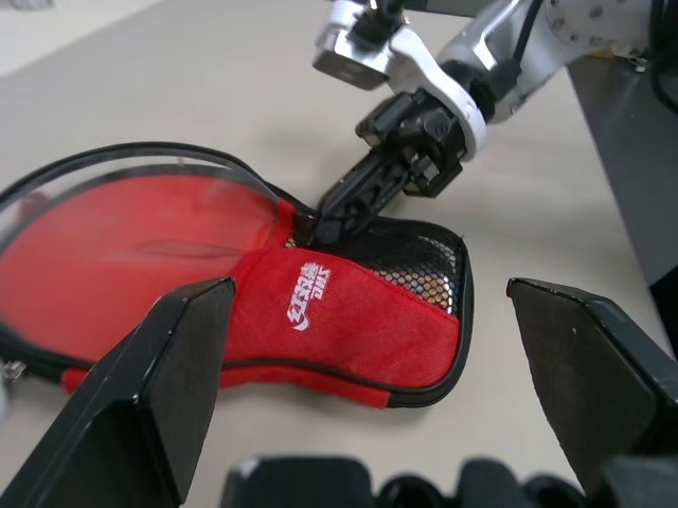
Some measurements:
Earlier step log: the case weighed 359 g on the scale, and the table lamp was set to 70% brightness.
Checking: how far is the spot located at (137, 238) from my camera right now in cm?
23.7 cm

the point at (372, 205) or the point at (403, 305) nearer to camera
the point at (403, 305)

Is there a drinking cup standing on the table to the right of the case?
No, there isn't.

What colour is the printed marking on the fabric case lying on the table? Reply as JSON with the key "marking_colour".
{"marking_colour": "white"}

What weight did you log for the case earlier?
359 g

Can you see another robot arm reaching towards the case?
Yes, at the top.

